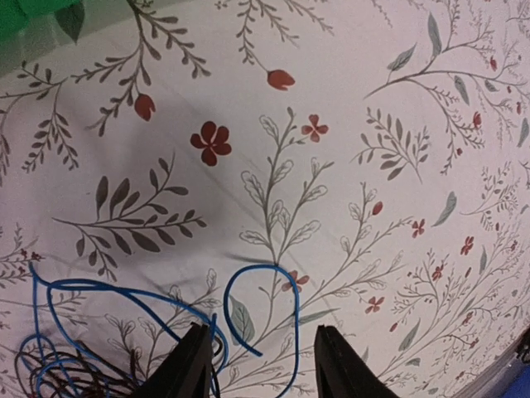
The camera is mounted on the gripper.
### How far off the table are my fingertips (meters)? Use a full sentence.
The fingertips are 0.039 m off the table.

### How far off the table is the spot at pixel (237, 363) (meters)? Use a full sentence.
Measured up from the table, the spot at pixel (237, 363) is at 0.000 m.

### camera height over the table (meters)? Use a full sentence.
The lens's height over the table is 0.115 m.

